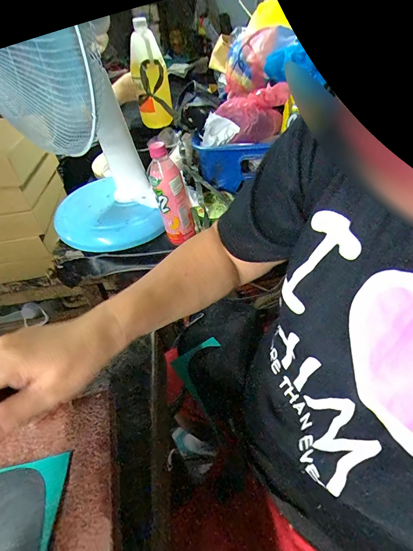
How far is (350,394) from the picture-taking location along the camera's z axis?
0.233 m

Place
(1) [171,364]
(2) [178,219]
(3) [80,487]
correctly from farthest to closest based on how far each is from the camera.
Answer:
(2) [178,219] > (1) [171,364] > (3) [80,487]

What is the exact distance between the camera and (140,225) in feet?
2.197

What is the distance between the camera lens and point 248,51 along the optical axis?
755mm

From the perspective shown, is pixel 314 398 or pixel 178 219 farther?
pixel 178 219

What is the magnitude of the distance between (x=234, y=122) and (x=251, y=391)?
534 millimetres

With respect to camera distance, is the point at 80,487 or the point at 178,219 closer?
the point at 80,487

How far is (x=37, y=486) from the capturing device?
0.250m

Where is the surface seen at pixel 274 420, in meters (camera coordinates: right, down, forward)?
(0.091, 0.194, 0.409)

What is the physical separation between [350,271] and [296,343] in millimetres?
85

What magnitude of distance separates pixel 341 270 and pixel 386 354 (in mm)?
63

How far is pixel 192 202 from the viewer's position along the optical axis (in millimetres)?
639

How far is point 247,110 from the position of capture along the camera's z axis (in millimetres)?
612

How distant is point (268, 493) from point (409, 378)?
0.268m

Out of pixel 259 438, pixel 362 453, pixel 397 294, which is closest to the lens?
pixel 397 294

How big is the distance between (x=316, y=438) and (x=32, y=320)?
113.5 centimetres

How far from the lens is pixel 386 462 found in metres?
0.196

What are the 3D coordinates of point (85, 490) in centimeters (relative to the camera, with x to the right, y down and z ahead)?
(-9.8, 17.3, 24.6)

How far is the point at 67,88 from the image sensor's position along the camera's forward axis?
1.360 ft

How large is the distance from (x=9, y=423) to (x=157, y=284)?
162 millimetres

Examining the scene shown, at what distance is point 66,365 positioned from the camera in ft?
0.742

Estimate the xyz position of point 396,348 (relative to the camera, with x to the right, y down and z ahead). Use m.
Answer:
(0.120, 0.046, 0.193)

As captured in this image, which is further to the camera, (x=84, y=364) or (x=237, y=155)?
(x=237, y=155)
